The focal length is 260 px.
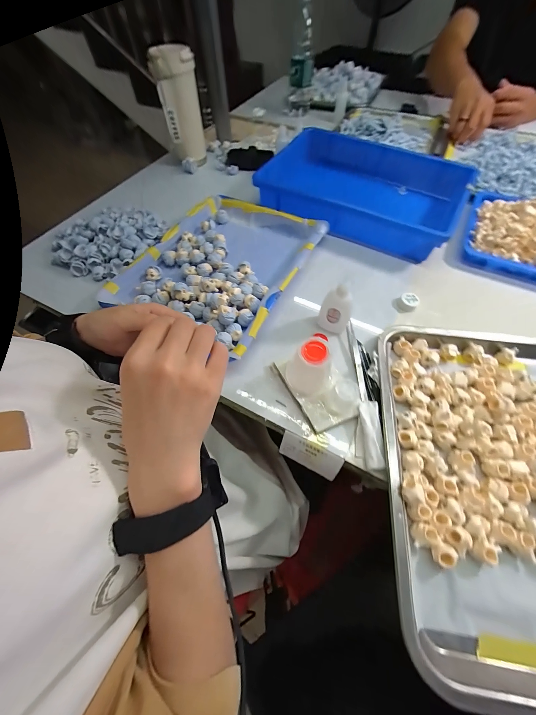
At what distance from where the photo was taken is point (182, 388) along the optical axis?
0.177 meters

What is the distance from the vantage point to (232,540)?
321mm

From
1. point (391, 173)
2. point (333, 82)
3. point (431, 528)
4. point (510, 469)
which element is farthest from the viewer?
point (333, 82)

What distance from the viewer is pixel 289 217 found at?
477mm

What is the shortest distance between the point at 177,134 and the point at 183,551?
2.326 ft

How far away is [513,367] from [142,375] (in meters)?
0.437

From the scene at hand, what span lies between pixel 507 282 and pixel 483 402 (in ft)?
0.899

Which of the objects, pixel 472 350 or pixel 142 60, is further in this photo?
pixel 142 60

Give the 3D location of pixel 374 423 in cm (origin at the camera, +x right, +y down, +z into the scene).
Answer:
(12.6, 7.9, 30.4)

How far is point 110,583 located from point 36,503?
0.250ft

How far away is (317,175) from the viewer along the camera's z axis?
614 millimetres

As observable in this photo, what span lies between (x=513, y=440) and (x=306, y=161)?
2.103ft

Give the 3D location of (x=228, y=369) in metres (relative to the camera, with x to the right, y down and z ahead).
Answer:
(-0.054, 0.016, 0.356)

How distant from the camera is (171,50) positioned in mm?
456

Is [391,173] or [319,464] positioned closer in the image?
[319,464]

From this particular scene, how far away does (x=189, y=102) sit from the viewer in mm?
519

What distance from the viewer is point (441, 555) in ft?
0.773

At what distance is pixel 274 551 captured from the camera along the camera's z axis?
1.291ft

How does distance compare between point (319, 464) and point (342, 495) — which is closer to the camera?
point (319, 464)

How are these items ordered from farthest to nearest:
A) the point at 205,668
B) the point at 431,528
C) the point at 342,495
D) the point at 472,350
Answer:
the point at 342,495 > the point at 472,350 > the point at 431,528 > the point at 205,668

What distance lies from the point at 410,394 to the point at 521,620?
210 mm

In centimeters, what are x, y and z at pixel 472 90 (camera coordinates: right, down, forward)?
(47.7, -62.1, 59.8)

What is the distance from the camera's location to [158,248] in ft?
1.438
